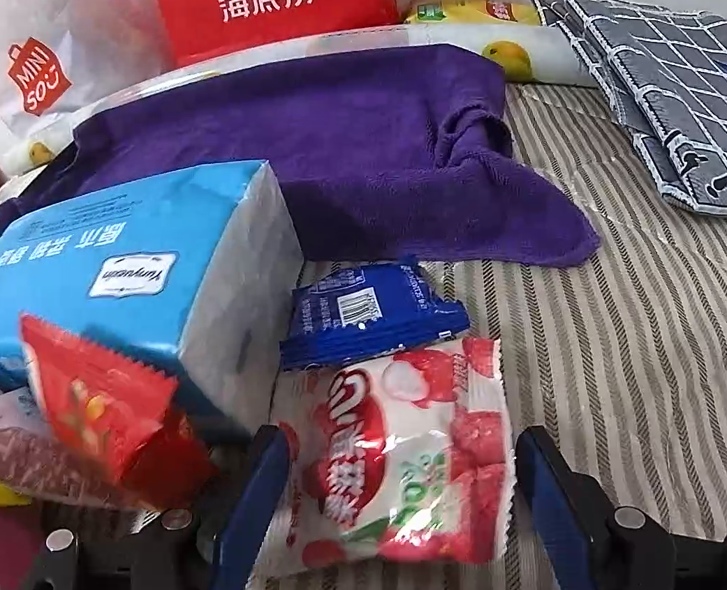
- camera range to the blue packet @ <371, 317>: 12.9 centimeters
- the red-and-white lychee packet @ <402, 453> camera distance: 9.4 centimeters
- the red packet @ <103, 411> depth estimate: 7.4 centimeters
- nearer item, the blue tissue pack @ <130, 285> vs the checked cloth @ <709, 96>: The blue tissue pack
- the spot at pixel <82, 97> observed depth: 36.1 centimeters
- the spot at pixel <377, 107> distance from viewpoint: 27.7 centimeters
